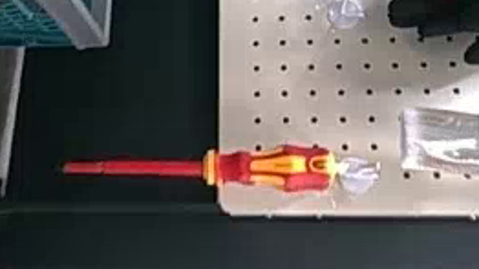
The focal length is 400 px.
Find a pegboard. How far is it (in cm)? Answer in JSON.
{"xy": [320, 85], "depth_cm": 41.4}
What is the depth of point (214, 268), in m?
0.414
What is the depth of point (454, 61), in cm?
40.7
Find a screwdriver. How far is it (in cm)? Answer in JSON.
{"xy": [291, 167], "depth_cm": 29.4}
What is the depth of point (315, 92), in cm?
41.3
